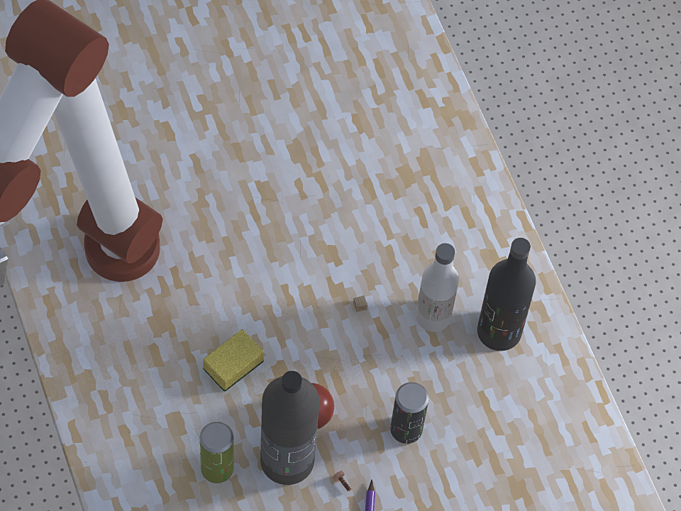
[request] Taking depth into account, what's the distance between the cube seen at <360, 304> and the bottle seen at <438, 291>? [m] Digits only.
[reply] 0.2
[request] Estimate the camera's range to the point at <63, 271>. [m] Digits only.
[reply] 3.6
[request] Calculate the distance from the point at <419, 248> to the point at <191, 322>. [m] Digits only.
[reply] 0.4
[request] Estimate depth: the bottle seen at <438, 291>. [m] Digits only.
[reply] 3.4
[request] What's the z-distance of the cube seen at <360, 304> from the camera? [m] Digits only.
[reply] 3.6
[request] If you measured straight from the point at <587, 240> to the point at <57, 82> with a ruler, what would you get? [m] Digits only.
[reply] 2.0
